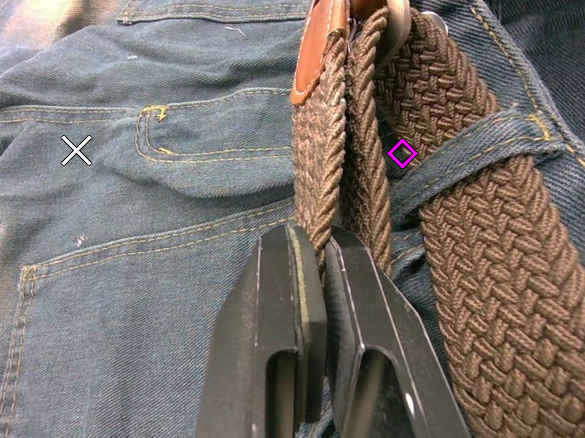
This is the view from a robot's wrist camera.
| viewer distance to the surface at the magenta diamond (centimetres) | 12.4 |
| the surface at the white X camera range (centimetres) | 22.4 |
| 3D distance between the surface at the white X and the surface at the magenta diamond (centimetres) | 20.1 |
